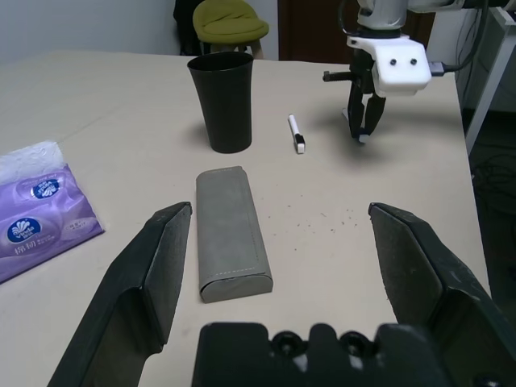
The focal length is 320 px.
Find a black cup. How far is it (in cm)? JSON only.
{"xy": [221, 74], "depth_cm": 35.4}
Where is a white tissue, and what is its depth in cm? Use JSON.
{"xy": [38, 159], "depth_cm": 29.8}
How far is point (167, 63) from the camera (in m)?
0.791
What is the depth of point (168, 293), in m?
0.096
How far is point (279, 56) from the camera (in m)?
2.184
